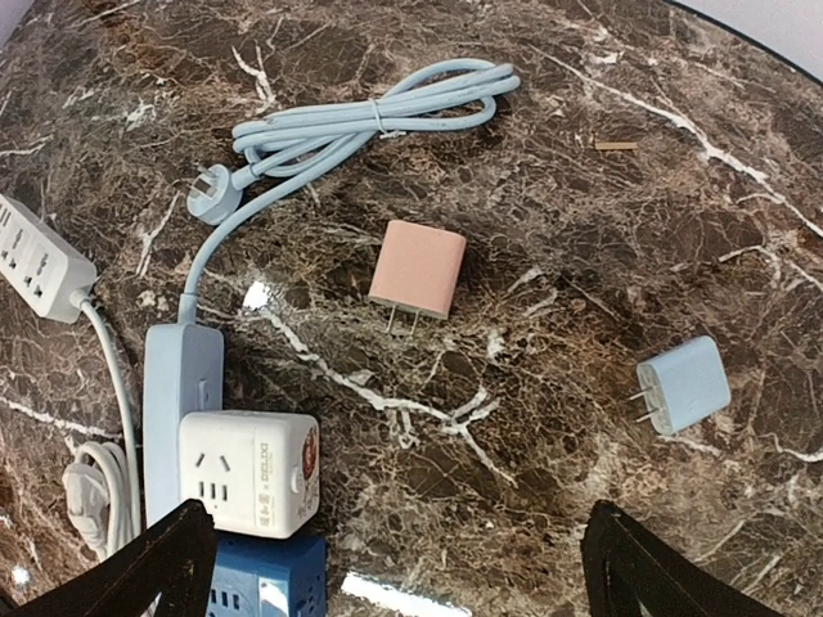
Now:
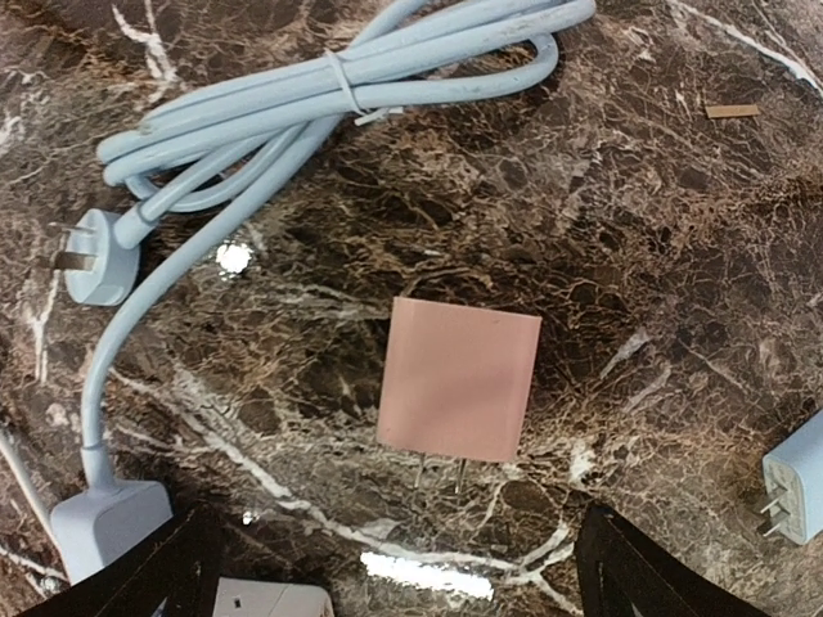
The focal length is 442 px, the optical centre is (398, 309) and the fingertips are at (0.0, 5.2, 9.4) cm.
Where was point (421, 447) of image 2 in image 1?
[391, 297]
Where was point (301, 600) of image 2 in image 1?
[299, 421]
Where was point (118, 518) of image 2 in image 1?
[197, 334]
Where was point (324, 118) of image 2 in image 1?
[365, 132]
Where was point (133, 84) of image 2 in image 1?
[245, 100]
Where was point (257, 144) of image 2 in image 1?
[325, 142]
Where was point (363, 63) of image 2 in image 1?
[389, 106]
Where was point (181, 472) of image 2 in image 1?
[235, 335]
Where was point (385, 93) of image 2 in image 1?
[398, 122]
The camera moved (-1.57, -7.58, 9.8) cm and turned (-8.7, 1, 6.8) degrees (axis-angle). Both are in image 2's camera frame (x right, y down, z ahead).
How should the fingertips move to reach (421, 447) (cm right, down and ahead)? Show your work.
In image 1: (391, 297)
Lens distortion: small
Corrected for the turn = (391, 297) rotated by (8.7, -1, -6.8) degrees = (378, 231)
Disparity in y = 231 - 447 = -216 px
Pixels from centre = 231 - 309 = -78 px
Depth = (focal length × move down - pixels from centre × move ahead) / disparity = (442 × (-7.58) - (-78) × 9.8) / (-216) = (-3350.36 - (-764.4)) / (-216) = -2585.96 / (-216) = 12.0 cm
Right of the camera ≈ 0.6 cm
Down from the camera ≈ 3.9 cm
Offset = (right, down, depth) - fingertips = (0.6, 3.9, 12.0) - (0.0, 5.2, 9.4) = (0.6, -1.3, 2.6) cm
Between the fingers? no
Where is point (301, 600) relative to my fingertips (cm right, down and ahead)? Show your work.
In image 1: (299, 421)
Lens distortion: too large to triangulate
Estimated depth ≈ 13.5 cm
Right of the camera ≈ -3.6 cm
Down from the camera ≈ 10.7 cm
Offset = (right, down, depth) - fingertips = (-3.6, 10.7, 13.5) - (0.0, 5.2, 9.4) = (-3.6, 5.5, 4.1) cm
Between the fingers? no
